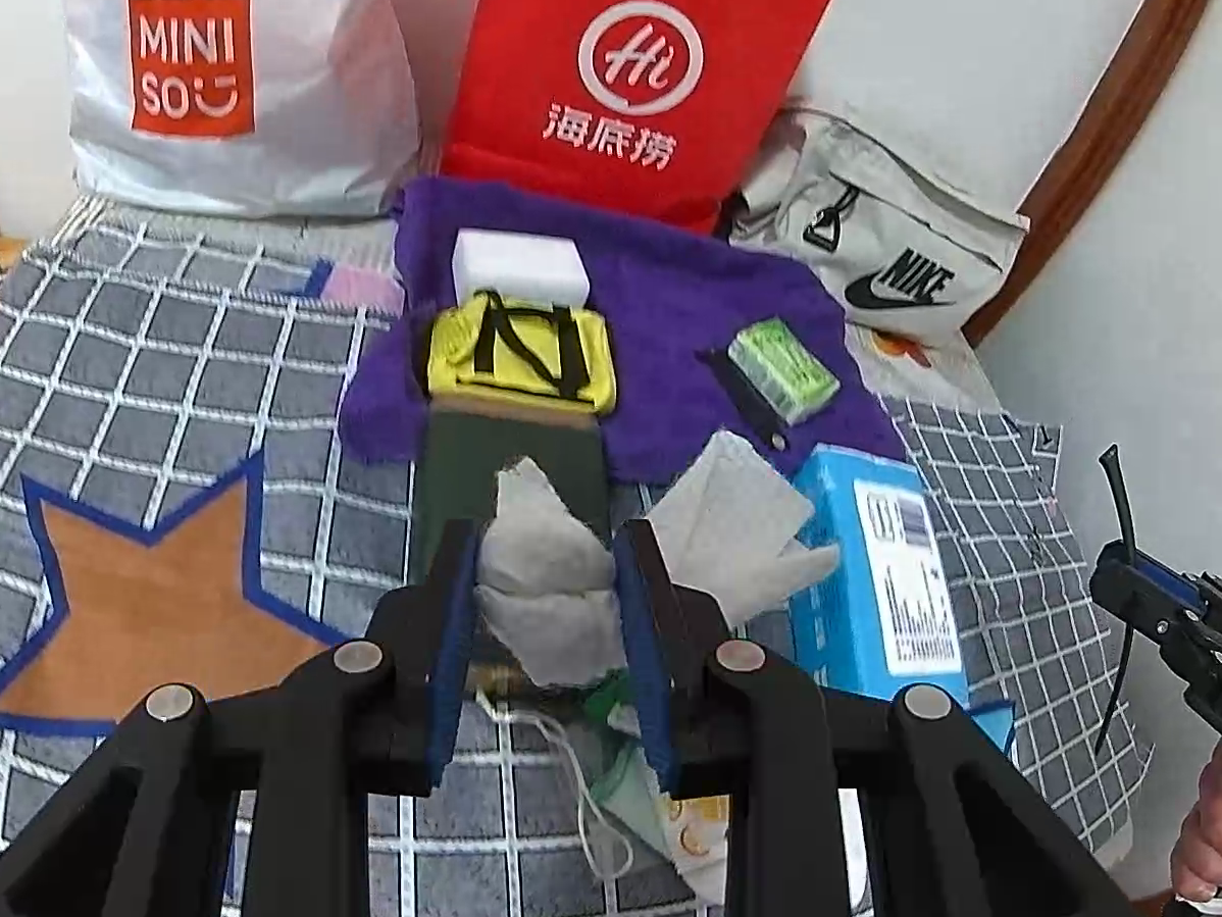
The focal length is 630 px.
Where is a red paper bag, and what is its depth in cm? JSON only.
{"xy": [638, 49], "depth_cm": 37.3}
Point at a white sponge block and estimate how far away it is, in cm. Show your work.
Pixel: (520, 268)
Edge pixels: (451, 265), (587, 273)
Size in the image = √((587 - 451)² + (273 - 265)²) = 136 px
Real size ≈ 8.6 cm
Distance from the camera = focal length × real size / size in the image = 630 × 8.6 / 136 = 39.8 cm
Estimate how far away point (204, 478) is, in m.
0.265
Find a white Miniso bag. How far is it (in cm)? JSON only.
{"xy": [240, 8], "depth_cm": 25.0}
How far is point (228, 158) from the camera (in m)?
0.325
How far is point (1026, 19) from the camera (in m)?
0.437
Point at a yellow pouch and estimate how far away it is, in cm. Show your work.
Pixel: (520, 355)
Edge pixels: (427, 340), (612, 361)
Size in the image = √((612 - 427)² + (361 - 340)²) = 186 px
Real size ≈ 10.3 cm
Distance from the camera = focal length × real size / size in the image = 630 × 10.3 / 186 = 34.9 cm
